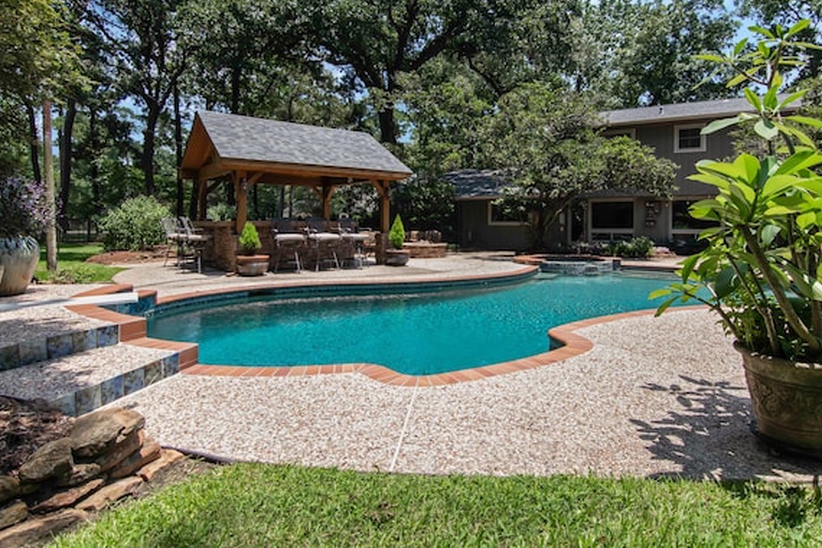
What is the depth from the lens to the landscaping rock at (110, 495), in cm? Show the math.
Edges: (76, 509), (142, 477)
Actual size parallel to the image plane ~ 36.5 cm
Size in the image = sqrt((142 - 76)**2 + (509 - 477)**2) = 73 px
Focal length ~ 460 px
Depth = focal length * actual size / size in the image = 460 * 36.5 / 73 = 230.0 cm
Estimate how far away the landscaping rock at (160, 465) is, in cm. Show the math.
Edges: (139, 476), (178, 451)
Actual size parallel to the image plane ~ 26.2 cm
Size in the image = sqrt((178 - 139)**2 + (476 - 451)**2) = 46 px
Depth = focal length * actual size / size in the image = 460 * 26.2 / 46 = 262.0 cm
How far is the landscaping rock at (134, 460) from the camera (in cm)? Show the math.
Edges: (111, 479), (155, 441)
Actual size parallel to the image plane ~ 32.7 cm
Size in the image = sqrt((155 - 111)**2 + (479 - 441)**2) = 58 px
Depth = focal length * actual size / size in the image = 460 * 32.7 / 58 = 259.3 cm
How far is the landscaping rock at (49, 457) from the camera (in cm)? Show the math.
Edges: (18, 471), (73, 454)
Actual size parallel to the image plane ~ 27.1 cm
Size in the image = sqrt((73 - 18)**2 + (471 - 454)**2) = 58 px
Depth = focal length * actual size / size in the image = 460 * 27.1 / 58 = 214.9 cm
